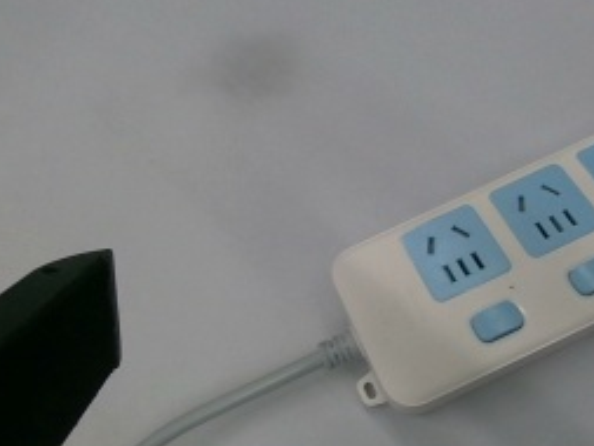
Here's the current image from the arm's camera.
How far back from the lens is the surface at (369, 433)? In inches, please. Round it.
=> Estimated at 8 in.
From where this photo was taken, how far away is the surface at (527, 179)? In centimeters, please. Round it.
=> I'd estimate 21 cm.
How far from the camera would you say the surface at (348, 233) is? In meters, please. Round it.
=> I'd estimate 0.25 m.
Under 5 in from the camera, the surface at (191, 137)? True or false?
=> False
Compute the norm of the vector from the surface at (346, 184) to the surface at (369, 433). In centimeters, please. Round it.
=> roughly 12 cm
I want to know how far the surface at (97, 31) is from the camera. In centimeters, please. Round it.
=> That's 36 cm.
